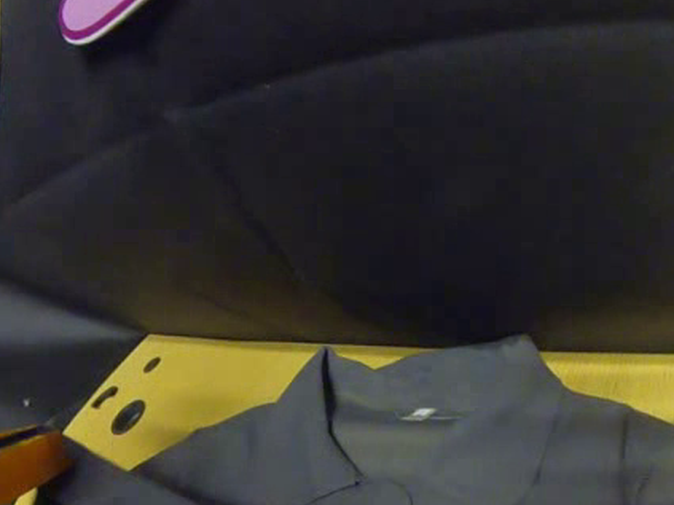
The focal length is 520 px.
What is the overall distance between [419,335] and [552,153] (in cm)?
20.1

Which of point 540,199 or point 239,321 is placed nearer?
point 540,199

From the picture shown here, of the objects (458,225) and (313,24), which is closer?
(313,24)

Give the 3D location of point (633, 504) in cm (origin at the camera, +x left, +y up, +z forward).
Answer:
(-12.5, -13.0, 17.5)

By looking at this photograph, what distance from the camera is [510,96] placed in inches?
6.52

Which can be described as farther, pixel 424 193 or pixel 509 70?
pixel 424 193

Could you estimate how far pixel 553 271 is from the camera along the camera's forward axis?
0.233 metres

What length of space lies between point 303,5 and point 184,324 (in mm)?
434

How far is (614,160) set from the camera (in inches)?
6.53

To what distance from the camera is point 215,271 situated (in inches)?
14.95

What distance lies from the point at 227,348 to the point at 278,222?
0.308m

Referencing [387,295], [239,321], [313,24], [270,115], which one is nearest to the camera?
[313,24]

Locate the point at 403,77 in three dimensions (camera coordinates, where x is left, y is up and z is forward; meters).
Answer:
(-0.019, 0.072, 0.179)

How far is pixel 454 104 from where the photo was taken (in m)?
0.179

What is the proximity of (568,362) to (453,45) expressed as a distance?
23.5 cm

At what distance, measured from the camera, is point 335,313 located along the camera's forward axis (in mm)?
364

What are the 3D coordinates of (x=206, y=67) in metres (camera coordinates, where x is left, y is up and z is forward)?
(0.067, 0.091, 0.213)

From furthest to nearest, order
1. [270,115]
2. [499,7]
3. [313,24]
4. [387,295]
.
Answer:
[387,295] > [270,115] > [313,24] > [499,7]

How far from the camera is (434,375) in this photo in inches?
13.08

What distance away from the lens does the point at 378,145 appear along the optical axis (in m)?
0.212

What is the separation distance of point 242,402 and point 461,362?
0.225 metres

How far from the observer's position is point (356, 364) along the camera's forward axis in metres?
0.372

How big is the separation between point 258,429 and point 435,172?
0.257m
